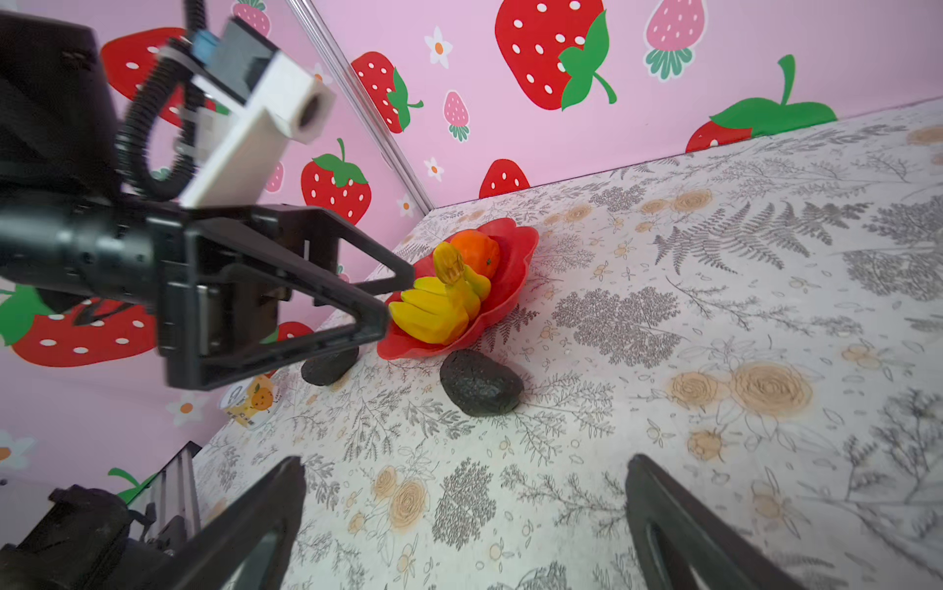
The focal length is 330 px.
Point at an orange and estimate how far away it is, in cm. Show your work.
Pixel: (477, 249)
Opposite edges: (456, 233), (497, 266)
Apparent size = sqrt((497 - 456)^2 + (266 - 233)^2) = 53 px
Physical size: about 7.4 cm
Distance from the camera = focal length * physical size / apparent size = 330 * 7.4 / 53 = 46.1 cm
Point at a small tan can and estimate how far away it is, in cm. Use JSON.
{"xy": [251, 401], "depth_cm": 52.6}
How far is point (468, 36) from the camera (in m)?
0.59
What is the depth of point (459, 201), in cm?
88.3
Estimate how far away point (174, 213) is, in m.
0.14
